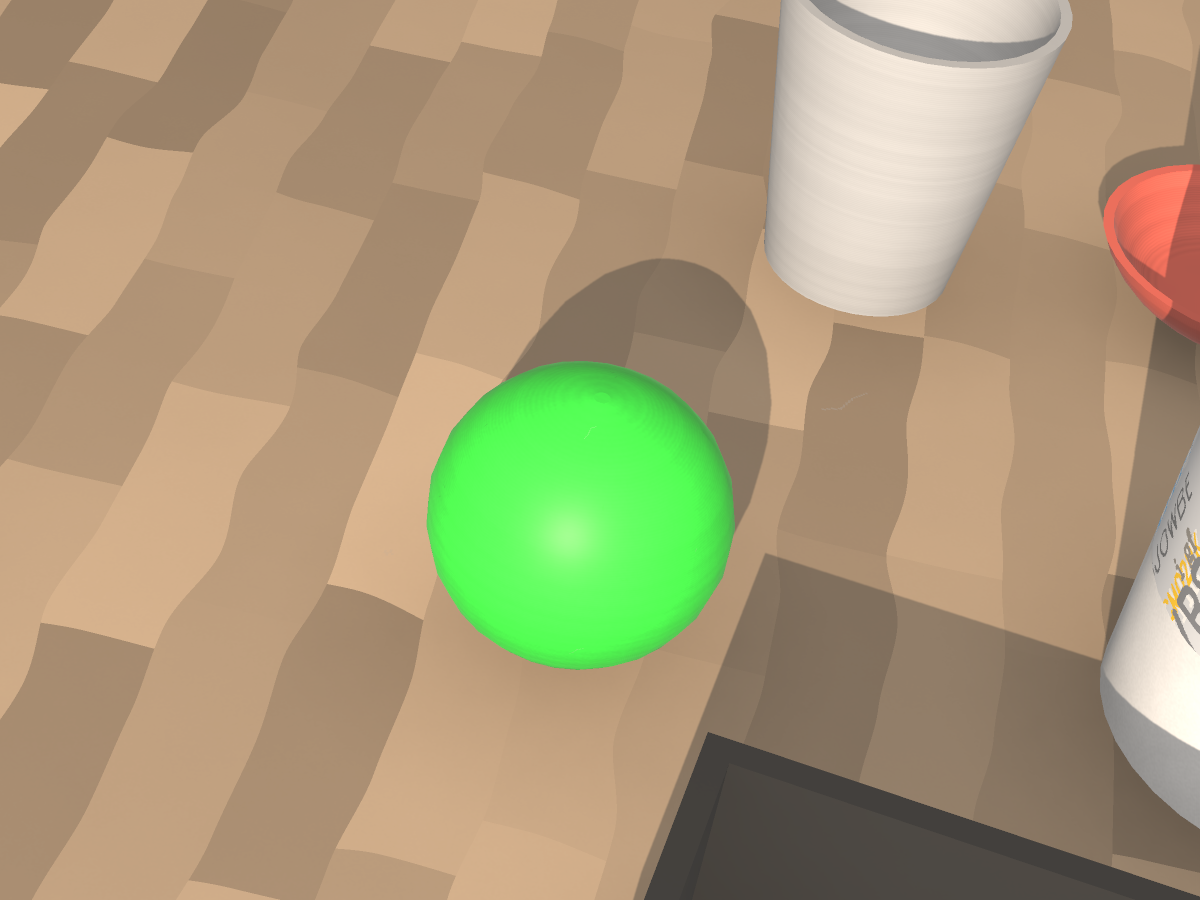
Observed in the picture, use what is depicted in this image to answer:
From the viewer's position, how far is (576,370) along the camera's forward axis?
0.457 metres

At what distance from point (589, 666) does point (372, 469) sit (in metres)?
0.090

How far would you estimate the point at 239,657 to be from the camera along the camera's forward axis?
470 mm

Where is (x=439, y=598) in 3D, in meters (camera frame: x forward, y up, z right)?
(0.491, -0.034, -0.036)

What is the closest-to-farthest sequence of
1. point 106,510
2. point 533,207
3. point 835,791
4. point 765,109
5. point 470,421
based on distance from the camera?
point 835,791, point 470,421, point 106,510, point 533,207, point 765,109

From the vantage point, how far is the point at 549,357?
0.562 m

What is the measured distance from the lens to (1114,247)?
1.966 ft

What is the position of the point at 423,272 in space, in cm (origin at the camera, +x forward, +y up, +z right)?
(58.1, 4.8, -4.7)

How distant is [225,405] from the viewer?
53.0 centimetres

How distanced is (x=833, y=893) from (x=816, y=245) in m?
0.226

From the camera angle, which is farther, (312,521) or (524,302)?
(524,302)

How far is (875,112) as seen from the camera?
1.784ft

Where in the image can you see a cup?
(895,138)

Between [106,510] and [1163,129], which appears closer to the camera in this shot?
[106,510]

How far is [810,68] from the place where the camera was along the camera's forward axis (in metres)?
0.549

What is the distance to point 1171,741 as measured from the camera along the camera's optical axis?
468 millimetres

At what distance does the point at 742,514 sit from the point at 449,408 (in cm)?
7.8

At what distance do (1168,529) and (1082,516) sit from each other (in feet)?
0.259
